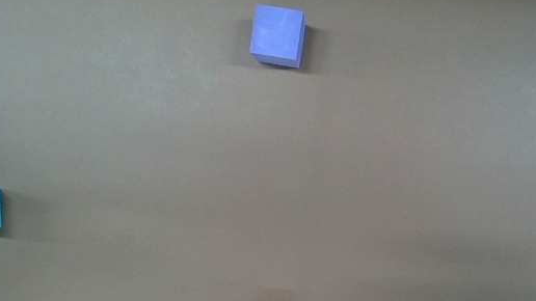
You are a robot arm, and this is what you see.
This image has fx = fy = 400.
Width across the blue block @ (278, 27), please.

6.4 centimeters

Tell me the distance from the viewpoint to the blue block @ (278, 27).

50.0 centimeters

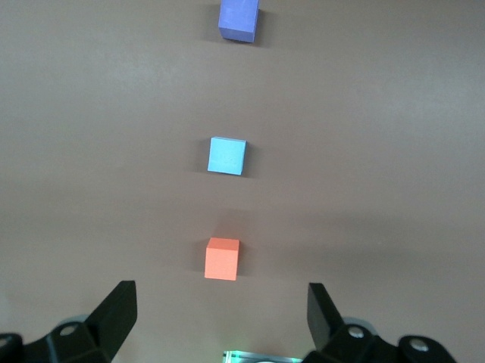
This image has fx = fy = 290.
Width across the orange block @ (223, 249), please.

6.1 centimeters

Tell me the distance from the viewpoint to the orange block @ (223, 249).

56.1 centimeters

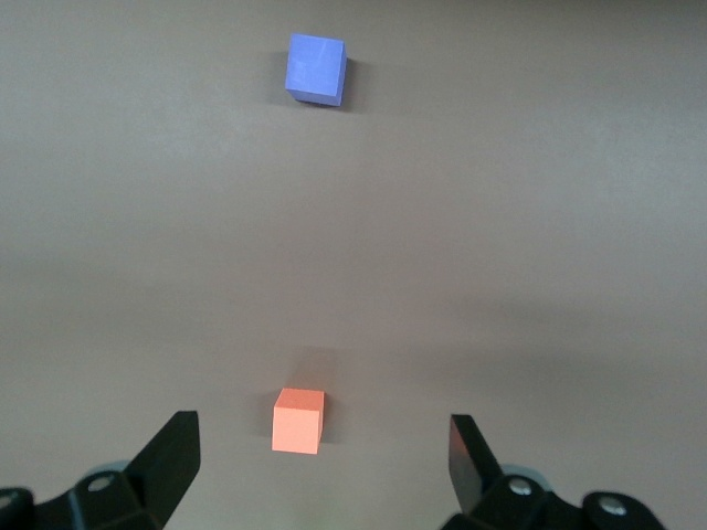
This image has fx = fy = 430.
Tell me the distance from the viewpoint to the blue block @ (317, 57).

47.8 centimeters

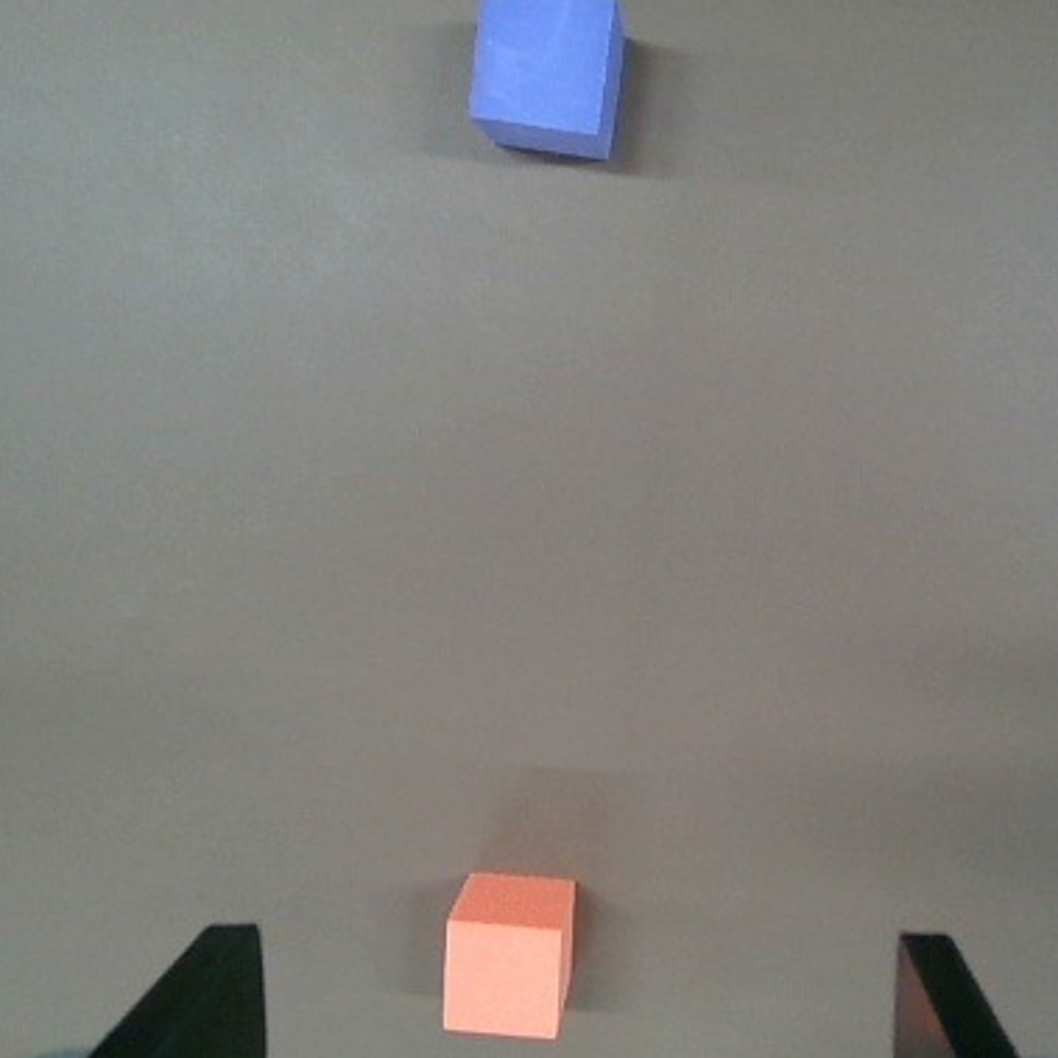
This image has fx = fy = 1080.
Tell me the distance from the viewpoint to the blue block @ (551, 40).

47.9 centimeters

